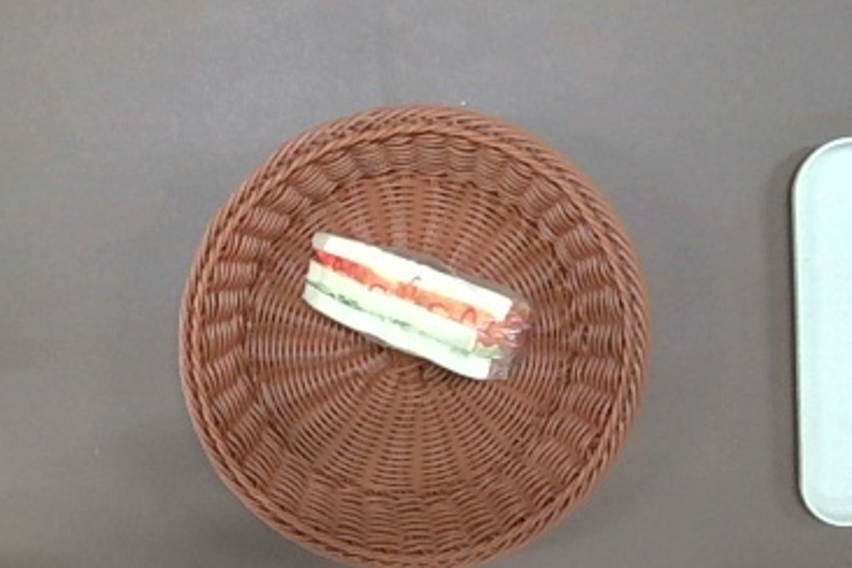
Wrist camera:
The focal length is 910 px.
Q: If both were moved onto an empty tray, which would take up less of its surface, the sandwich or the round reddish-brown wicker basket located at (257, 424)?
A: the sandwich
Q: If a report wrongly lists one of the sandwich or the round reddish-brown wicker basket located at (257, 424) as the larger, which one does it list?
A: the sandwich
